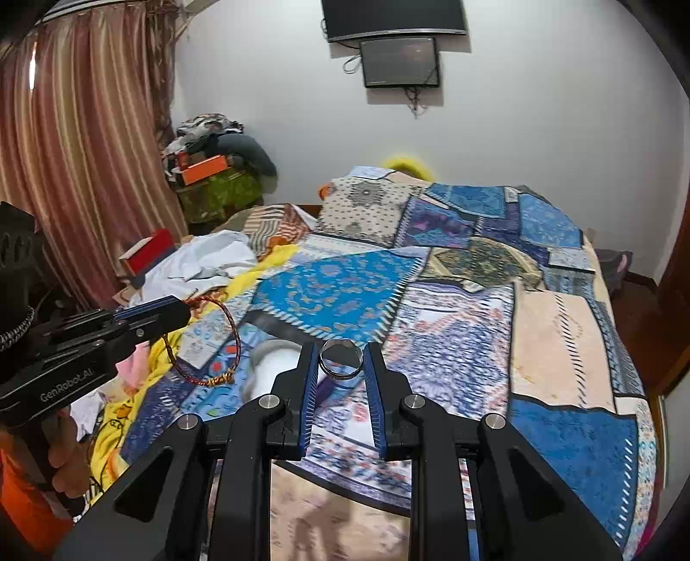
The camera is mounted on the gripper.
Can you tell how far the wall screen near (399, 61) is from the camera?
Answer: 94.9 centimeters
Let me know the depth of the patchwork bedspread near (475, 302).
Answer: 31.5 centimeters
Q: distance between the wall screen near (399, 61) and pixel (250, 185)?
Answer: 124.6 centimeters
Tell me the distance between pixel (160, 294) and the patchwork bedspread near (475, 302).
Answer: 84.5 centimeters
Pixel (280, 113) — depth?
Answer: 143.2 centimeters
